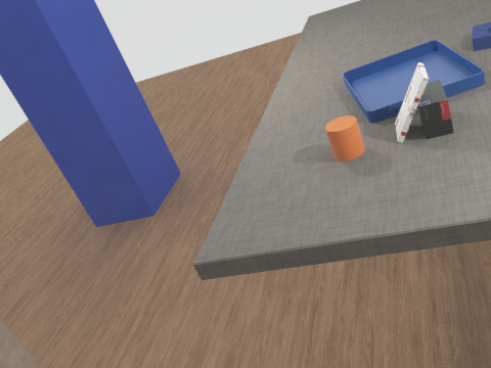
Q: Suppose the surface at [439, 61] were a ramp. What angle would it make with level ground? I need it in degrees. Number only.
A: 0
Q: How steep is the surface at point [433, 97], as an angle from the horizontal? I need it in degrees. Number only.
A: 1
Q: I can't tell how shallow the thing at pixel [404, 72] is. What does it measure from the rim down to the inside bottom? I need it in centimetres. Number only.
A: 2.0
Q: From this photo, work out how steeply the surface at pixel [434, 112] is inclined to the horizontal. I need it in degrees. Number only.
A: 90
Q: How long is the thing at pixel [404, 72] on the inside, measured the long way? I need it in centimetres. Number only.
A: 22.0
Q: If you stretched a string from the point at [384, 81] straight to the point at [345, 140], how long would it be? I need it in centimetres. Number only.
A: 27.5
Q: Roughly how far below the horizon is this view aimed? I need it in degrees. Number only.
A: 27
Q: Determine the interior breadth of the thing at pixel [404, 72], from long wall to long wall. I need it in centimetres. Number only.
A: 18.8
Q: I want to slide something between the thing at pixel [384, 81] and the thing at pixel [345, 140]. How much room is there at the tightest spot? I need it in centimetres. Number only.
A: 6.6
